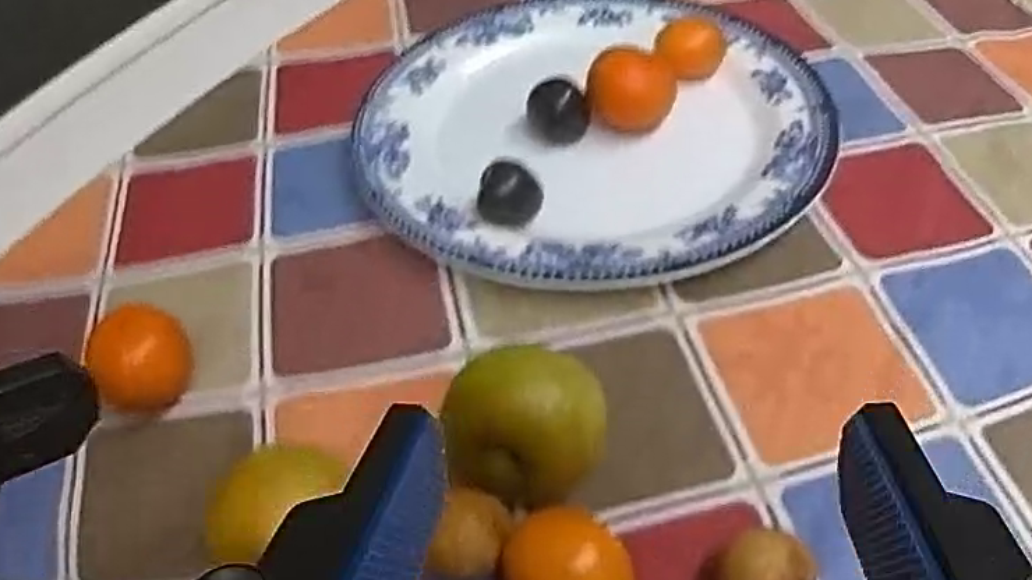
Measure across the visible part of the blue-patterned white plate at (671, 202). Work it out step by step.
True size ≈ 21.3 cm
Opposite edges: (352, 141), (837, 141)
Apparent size = 837 − 352 = 485 px
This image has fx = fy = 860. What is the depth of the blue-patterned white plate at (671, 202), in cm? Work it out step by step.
Depth = focal length × true size / apparent size = 860 × 21.3 / 485 = 37.8 cm
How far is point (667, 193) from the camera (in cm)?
35.8
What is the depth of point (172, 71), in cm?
43.5
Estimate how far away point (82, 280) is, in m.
0.313
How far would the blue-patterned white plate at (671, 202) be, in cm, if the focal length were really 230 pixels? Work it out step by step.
Depth = focal length × true size / apparent size = 230 × 21.3 / 485 = 10.1 cm
